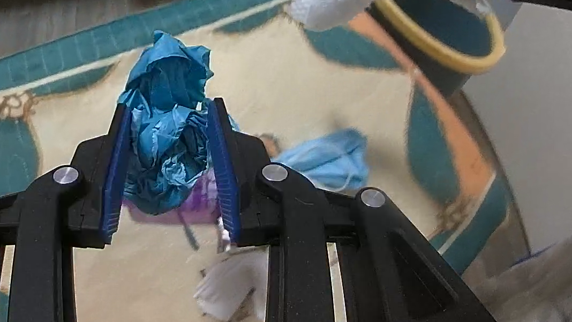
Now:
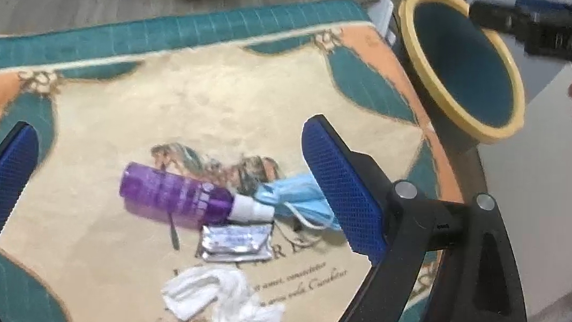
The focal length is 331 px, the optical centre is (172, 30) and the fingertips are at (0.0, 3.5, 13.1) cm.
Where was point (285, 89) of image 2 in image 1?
[265, 63]
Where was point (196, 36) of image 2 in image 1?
[163, 29]
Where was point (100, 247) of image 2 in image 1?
[117, 265]
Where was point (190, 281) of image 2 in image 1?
[221, 277]
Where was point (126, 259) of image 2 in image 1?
[148, 271]
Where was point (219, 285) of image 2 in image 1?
[252, 274]
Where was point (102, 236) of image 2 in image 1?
[117, 253]
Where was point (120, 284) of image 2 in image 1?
[148, 299]
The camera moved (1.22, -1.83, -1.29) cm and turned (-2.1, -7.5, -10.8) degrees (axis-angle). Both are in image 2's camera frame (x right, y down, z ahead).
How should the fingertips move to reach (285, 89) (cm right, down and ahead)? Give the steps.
In image 1: (265, 63)
Lens distortion: too large to triangulate
Depth by eye ~ 32.4 cm
Right of the camera ~ 11.7 cm
Down from the camera ~ 6.0 cm
From the fingertips = (right, down, depth) - fingertips = (11.7, 6.0, 32.4) - (0.0, 3.5, 13.1) = (11.7, 2.5, 19.3) cm
Between the fingers? no
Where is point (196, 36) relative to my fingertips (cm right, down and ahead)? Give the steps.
In image 1: (163, 29)
Lens distortion: small
With the camera's turn undone = (163, 29) rotated by (2.1, 7.5, 10.8) degrees = (208, 19)
Shift in y = 19 - 36 = -17 px
Pixels from centre = 19 - 30 = -11 px
Depth = (focal length * move down - pixels from centre * move ahead) / shift = (331 * (-1.83) - (-11) * (-1.29)) / (-17) = (-605.73 - 14.19) / (-17) = -619.92 / (-17) = 36.5 cm
Right of the camera = (x - centre x) * depth / focal length = (196 - 172) * 36.5 / 331 = 2.6 cm
Down from the camera = (y - centre y) * depth / focal length = (36 - 30) * 36.5 / 331 = 0.7 cm
From the fingertips = (right, down, depth) - fingertips = (2.6, 0.7, 36.5) - (0.0, 3.5, 13.1) = (2.6, -2.8, 23.4) cm
Between the fingers? no
